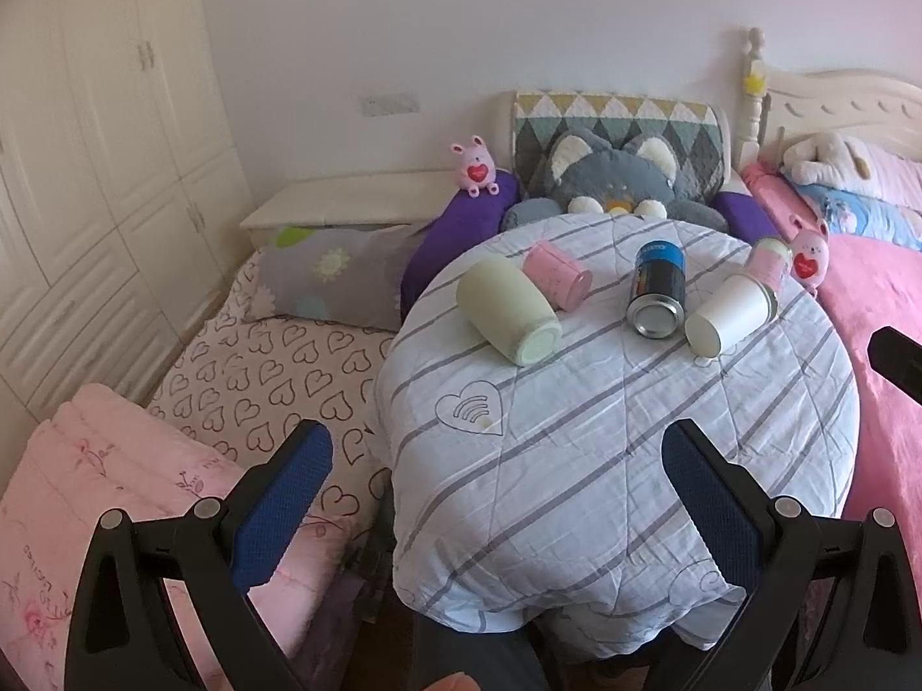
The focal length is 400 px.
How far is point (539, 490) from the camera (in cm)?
30.2
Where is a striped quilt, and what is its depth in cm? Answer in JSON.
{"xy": [568, 438], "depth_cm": 33.7}
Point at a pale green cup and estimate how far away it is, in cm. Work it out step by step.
Location: (507, 312)
Edges: (470, 267), (547, 357)
Apparent span = √((547 - 470)² + (357 - 267)²) = 118 px
Real span ≈ 12.4 cm
Distance from the camera = focal length · real span / apparent span = 400 · 12.4 / 118 = 42.0 cm
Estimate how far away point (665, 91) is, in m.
1.13
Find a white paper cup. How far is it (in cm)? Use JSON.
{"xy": [727, 314], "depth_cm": 36.5}
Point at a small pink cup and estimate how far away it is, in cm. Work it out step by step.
Location: (559, 276)
Edges: (530, 248), (582, 300)
Apparent span = √((582 - 530)² + (300 - 248)²) = 74 px
Real span ≈ 8.6 cm
Distance from the camera = focal length · real span / apparent span = 400 · 8.6 / 74 = 46.5 cm
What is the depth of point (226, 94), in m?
1.44
